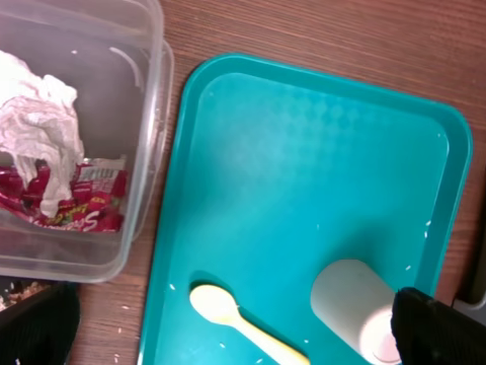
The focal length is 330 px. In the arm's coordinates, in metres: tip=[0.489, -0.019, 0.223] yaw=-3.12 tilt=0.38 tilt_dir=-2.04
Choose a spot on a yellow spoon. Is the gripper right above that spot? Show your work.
Yellow spoon: pixel (212, 299)
Spot straight below the gripper: (192, 191)
Offset right in the image ≈ 0.019 m
Offset up in the image ≈ -0.106 m
Image right, in the arm's axes = (cos(yaw), sin(yaw)) = (cos(-3.12), sin(-3.12)) = (-1.000, -0.022)
Image up, in the arm's axes = (-sin(yaw), cos(yaw)) = (0.022, -1.000)
Move = offset right · image right + offset up · image up = 0.019 · (-1.000, -0.022) + (-0.106) · (0.022, -1.000) = (-0.021, 0.106) m
New position = tip + move = (0.489, -0.019) + (-0.021, 0.106) = (0.468, 0.087) m
Distance to move = √((-0.021)² + 0.106²) = 0.108 m
Lined up (within 0.02 m)? 0.108 ≥ 0.02, so no
